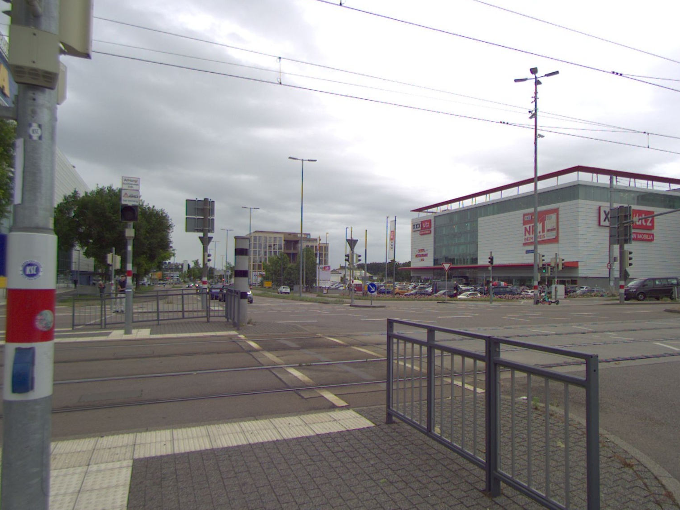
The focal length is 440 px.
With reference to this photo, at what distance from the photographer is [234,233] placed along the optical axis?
41.4 feet

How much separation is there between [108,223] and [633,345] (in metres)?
43.7

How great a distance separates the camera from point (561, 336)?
401 inches

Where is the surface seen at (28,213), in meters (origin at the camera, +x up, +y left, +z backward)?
(4.15, 32.29, -45.15)

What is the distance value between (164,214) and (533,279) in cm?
4010

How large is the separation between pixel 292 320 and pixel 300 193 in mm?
27122

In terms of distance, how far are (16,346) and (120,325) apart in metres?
3.41

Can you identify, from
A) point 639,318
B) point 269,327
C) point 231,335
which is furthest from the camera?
point 639,318

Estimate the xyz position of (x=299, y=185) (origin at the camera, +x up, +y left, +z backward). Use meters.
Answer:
(6.04, 3.67, -39.78)

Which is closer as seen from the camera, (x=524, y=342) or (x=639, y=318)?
(x=524, y=342)

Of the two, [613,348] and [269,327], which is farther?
[269,327]

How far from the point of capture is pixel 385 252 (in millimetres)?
61113

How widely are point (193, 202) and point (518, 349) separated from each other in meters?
21.9

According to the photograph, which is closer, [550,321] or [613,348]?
[613,348]

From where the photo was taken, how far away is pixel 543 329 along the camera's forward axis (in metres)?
11.5

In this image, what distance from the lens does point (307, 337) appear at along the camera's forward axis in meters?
9.51

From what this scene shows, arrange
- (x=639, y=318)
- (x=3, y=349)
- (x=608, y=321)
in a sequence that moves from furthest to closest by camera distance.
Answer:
(x=639, y=318) > (x=608, y=321) > (x=3, y=349)

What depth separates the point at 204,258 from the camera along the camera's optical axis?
25.4m

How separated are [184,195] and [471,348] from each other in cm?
2144

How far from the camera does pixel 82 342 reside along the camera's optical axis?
8.84 m

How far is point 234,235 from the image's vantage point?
12654 millimetres

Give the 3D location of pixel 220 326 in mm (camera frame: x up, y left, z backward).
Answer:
(-1800, 3181, -11574)

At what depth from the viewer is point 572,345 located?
345 inches
